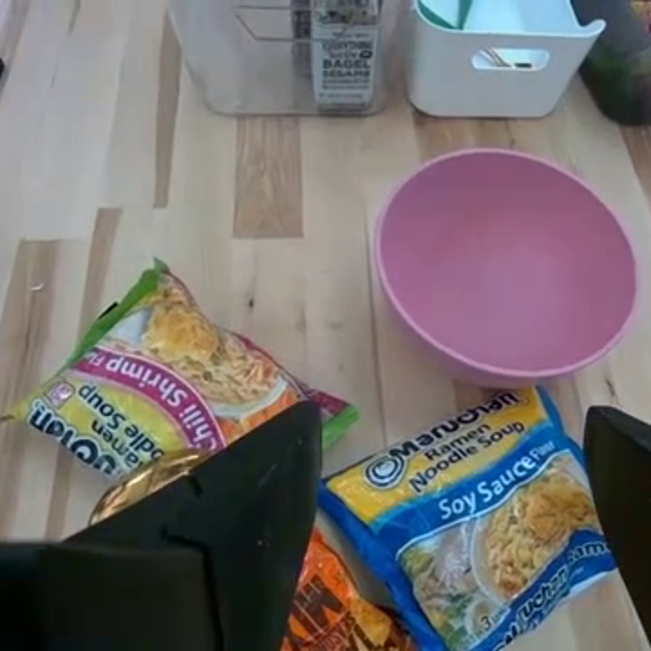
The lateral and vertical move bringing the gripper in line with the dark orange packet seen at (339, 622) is 4.0 cm left and 17.0 cm down.
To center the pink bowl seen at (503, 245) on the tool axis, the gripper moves 5.5 cm right and 2.8 cm down.
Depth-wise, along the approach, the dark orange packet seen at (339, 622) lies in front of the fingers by 11.4 cm.
